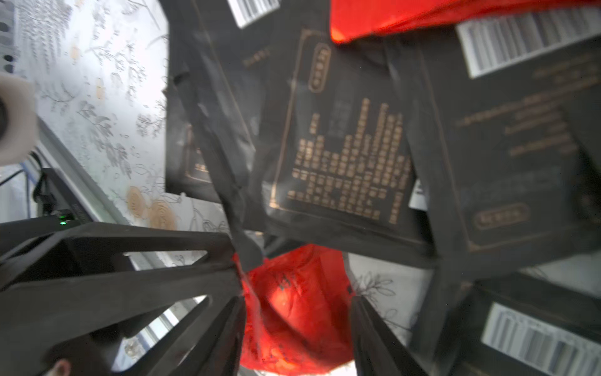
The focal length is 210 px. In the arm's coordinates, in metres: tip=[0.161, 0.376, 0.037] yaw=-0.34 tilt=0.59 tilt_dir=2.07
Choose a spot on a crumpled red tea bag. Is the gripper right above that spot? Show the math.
Crumpled red tea bag: pixel (292, 312)
Going straight down, the gripper lands at: (306, 298)
Error right in the picture ≈ -0.007 m
Error up in the picture ≈ -0.007 m
Picture right, in the arm's axes = (cos(yaw), sin(yaw)) = (cos(-0.34), sin(-0.34)) = (0.943, -0.333)
Picture up, in the arm's axes = (-sin(yaw), cos(yaw)) = (0.333, 0.943)
Move = error right × picture right + error up × picture up = -0.007 × (0.943, -0.333) + (-0.007) × (0.333, 0.943) = (-0.009, -0.004) m
New position = tip + move = (0.161, 0.376) + (-0.009, -0.004) = (0.152, 0.372) m
Distance to move = √((-0.009)² + (-0.004)²) = 0.010 m
Lined up (within 0.02 m)? 0.010 < 0.02, so yes
